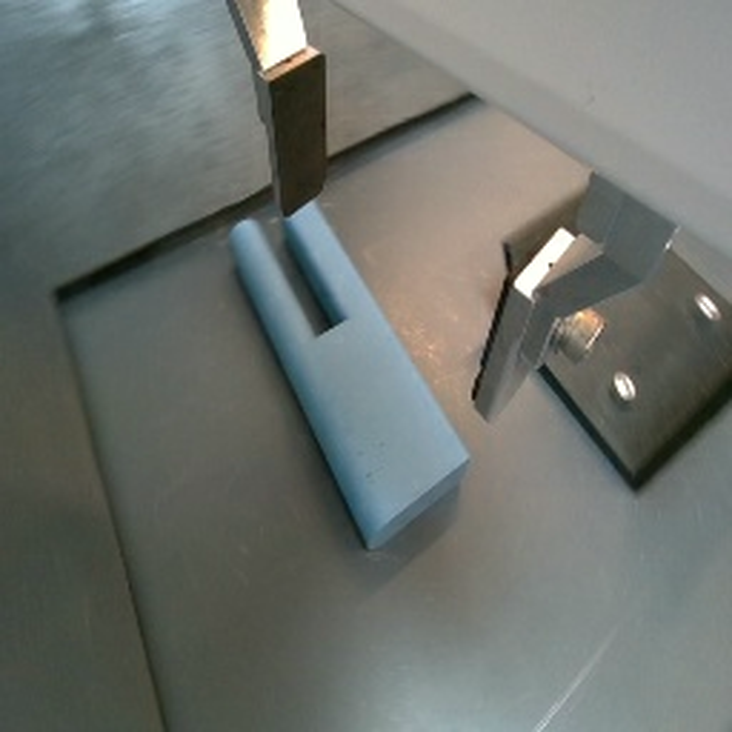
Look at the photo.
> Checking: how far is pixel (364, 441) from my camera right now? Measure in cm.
19.3 centimeters
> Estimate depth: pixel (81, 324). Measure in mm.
237 millimeters
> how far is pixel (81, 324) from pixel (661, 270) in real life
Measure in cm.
33.2 centimeters
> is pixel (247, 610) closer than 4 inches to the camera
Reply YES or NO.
NO
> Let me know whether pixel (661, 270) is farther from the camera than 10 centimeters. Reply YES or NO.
YES
